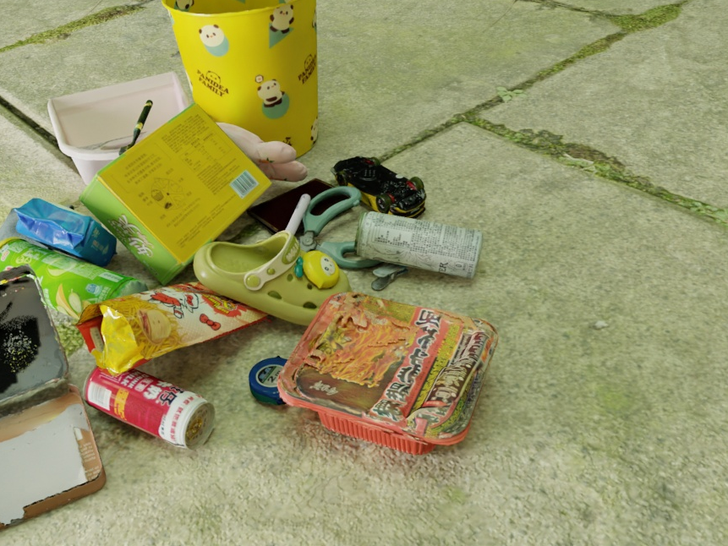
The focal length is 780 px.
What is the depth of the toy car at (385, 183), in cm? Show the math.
Opposite edges: (333, 166), (425, 207)
Physical size parallel to the image plane: about 13.9 cm
Size in pixels = sqrt((425 - 333)^2 + (207 - 166)^2) = 101 px
Distance from the camera = focal length * physical size / size in pixels = 780 * 13.9 / 101 = 107.3 cm
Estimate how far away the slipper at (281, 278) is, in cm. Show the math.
Opposite edges: (211, 241), (339, 293)
Physical size parallel to the image plane: about 15.6 cm
Size in pixels = sqrt((339 - 211)^2 + (293 - 241)^2) = 138 px
Distance from the camera = focal length * physical size / size in pixels = 780 * 15.6 / 138 = 88.2 cm
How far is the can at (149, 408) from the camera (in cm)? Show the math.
Opposite edges: (87, 378), (212, 431)
Physical size parallel to the image plane: about 13.6 cm
Size in pixels = sqrt((212 - 87)^2 + (431 - 378)^2) = 136 px
Distance from the camera = focal length * physical size / size in pixels = 780 * 13.6 / 136 = 78.0 cm
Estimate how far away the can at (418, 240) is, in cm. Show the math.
Opposite edges: (356, 232), (479, 256)
Physical size parallel to the image plane: about 15.0 cm
Size in pixels = sqrt((479 - 356)^2 + (256 - 232)^2) = 125 px
Distance from the camera = focal length * physical size / size in pixels = 780 * 15.0 / 125 = 93.6 cm
